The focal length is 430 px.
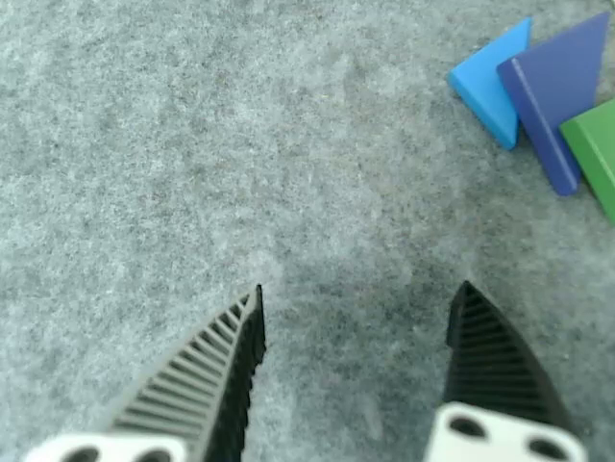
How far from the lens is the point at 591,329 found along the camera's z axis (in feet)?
0.433

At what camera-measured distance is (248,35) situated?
0.578ft

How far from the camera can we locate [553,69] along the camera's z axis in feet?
0.452

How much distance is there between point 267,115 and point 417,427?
119mm

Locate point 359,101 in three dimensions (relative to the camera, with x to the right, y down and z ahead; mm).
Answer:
(20, -48, 162)

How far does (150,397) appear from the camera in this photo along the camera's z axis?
86 mm

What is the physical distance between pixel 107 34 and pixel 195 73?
48 mm

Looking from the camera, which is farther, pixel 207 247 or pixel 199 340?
pixel 207 247

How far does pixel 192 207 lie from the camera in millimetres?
162

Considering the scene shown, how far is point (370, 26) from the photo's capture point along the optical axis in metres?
0.169

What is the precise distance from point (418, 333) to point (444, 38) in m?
0.108

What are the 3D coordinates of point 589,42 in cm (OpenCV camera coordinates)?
(9.2, -6.1, 14.0)

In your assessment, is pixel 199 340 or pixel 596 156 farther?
pixel 596 156

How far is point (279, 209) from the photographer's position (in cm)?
15.7

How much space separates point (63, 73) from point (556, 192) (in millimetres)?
198

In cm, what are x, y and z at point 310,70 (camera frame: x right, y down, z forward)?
(0.2, -6.2, 16.8)

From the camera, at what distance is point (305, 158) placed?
0.524ft

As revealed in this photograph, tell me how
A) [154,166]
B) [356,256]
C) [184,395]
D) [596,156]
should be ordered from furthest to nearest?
1. [154,166]
2. [356,256]
3. [596,156]
4. [184,395]

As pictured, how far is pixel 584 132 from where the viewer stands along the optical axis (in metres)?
0.124

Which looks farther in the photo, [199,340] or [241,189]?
[241,189]

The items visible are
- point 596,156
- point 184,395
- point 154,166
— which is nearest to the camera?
point 184,395

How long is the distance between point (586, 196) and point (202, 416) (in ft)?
0.437
